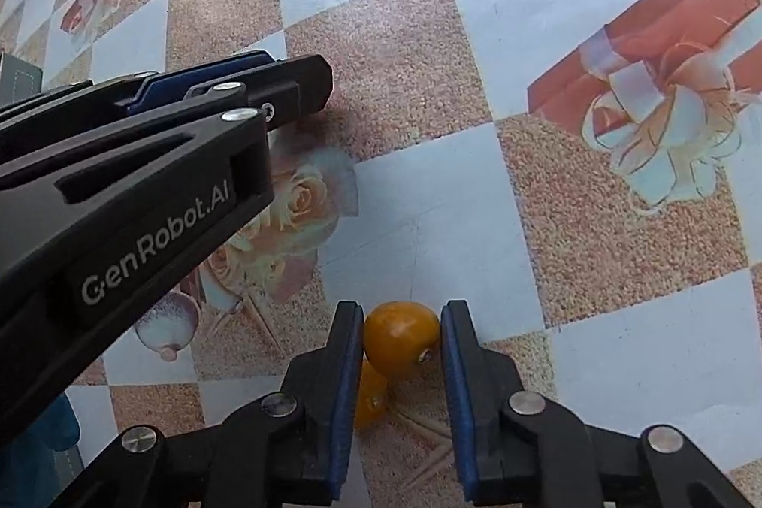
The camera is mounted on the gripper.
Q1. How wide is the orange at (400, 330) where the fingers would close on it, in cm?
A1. 2.1

